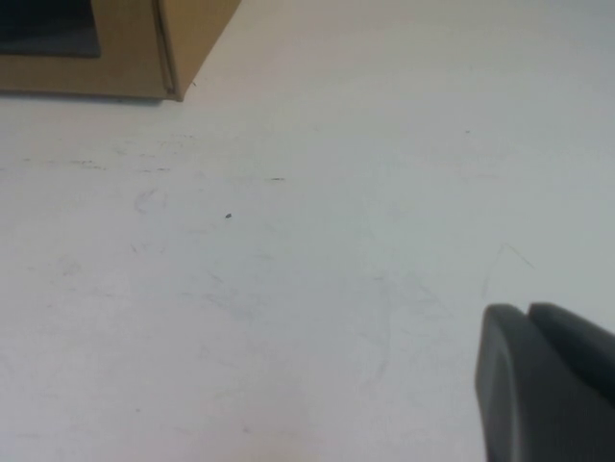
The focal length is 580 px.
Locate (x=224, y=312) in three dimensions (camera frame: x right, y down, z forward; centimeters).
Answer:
(-3.8, 3.8, 29.5)

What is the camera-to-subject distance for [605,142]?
16.04 inches

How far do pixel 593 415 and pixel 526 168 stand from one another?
346 mm

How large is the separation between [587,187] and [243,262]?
22.2 centimetres

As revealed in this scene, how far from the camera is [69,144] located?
42.1 cm

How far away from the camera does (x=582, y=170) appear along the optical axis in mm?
382

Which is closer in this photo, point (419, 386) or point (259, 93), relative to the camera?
point (419, 386)

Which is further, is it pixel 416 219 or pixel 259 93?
pixel 259 93

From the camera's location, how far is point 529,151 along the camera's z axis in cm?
40.1

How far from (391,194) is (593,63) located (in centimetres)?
26.7

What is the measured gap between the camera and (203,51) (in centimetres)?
51.0

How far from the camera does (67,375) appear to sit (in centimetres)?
26.9

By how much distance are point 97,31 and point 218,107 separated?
0.102 m

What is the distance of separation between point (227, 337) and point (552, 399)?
0.223 meters

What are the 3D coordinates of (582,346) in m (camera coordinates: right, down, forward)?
(0.044, 0.017, 0.092)

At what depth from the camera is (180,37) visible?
448mm

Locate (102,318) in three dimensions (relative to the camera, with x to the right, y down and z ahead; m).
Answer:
(-0.100, 0.041, 0.295)

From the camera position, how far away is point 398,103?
1.500ft

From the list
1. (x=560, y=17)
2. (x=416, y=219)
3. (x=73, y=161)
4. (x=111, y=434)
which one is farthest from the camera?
(x=560, y=17)

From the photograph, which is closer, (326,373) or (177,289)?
(326,373)

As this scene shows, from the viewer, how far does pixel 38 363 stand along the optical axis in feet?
0.901

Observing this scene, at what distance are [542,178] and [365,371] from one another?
195 mm

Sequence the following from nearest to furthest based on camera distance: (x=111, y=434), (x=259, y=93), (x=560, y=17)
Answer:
1. (x=111, y=434)
2. (x=259, y=93)
3. (x=560, y=17)
